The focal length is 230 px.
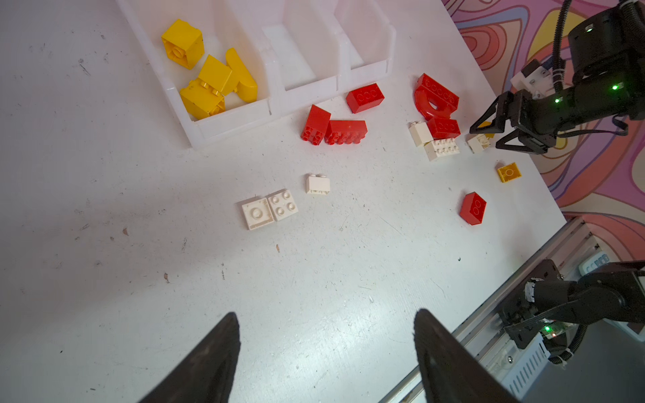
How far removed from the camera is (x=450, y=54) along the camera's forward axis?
57.4cm

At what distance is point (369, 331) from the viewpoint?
0.307 m

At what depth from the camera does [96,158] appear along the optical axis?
10.00 inches

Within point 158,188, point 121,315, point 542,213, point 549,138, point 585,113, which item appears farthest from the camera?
point 542,213

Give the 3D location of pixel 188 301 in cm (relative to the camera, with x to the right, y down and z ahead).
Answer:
(-14.9, 10.7, 24.7)

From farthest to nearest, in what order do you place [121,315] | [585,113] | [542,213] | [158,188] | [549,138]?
1. [542,213]
2. [549,138]
3. [585,113]
4. [158,188]
5. [121,315]

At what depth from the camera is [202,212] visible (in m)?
0.276

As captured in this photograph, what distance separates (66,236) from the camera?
8.95 inches

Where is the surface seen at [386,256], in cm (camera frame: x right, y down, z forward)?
(9.5, 8.5, 34.7)

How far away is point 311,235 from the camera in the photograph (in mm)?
315

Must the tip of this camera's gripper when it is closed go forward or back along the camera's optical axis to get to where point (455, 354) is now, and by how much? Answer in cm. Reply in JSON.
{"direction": "back", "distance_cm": 2.5}

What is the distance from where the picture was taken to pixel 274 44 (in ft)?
1.254

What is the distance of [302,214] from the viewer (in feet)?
1.049

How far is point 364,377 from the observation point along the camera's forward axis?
288 mm

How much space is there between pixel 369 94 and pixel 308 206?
222 millimetres

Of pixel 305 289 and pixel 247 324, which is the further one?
pixel 305 289

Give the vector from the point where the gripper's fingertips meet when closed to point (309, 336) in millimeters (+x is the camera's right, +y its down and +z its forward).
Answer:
(-18, 110, 185)

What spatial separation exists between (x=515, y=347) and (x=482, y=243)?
0.537 feet

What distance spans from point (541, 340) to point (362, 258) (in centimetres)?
37.3

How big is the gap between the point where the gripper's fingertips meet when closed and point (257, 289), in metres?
0.204

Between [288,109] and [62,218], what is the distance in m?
0.271

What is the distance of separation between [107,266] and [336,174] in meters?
0.291

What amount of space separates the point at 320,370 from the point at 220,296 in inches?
5.78

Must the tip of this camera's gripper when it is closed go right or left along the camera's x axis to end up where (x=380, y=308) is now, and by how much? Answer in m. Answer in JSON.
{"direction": "right", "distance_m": 0.080}

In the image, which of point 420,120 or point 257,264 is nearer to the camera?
point 257,264

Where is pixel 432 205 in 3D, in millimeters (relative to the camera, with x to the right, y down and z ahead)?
(195, 14, 408)

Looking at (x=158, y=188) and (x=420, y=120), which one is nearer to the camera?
(x=158, y=188)
